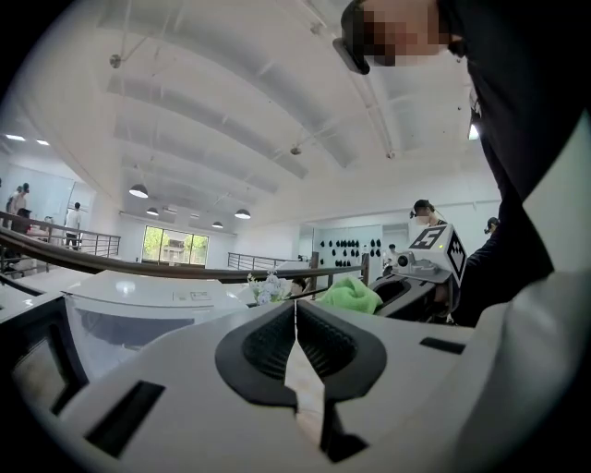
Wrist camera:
1. Along the viewing direction, how far away is the point at <295, 250>, in metres?
4.41 m
2. From the camera's point of view, which is nearer: the point at <361, 124> or the point at <189, 313>?
the point at <189, 313>
3. In this picture, how far from the camera is the point at <378, 119>, in metres?
1.65 m
4. Please report the distance between the lens and the point at <294, 158>. Report lengths in metres.
3.28 m
